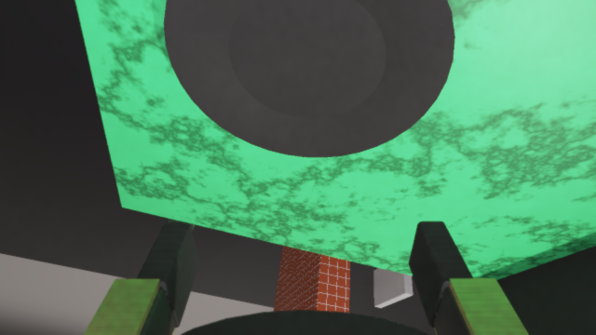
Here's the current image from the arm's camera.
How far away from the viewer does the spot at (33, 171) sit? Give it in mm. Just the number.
2293
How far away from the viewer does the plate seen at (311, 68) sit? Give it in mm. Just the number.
343
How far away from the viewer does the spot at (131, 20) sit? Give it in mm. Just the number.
326
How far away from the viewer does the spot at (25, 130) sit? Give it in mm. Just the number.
1921
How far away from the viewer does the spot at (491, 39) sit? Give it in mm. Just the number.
301
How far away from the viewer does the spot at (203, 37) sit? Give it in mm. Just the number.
320
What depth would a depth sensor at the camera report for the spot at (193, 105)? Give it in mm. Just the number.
411
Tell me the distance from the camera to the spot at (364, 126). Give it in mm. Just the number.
390
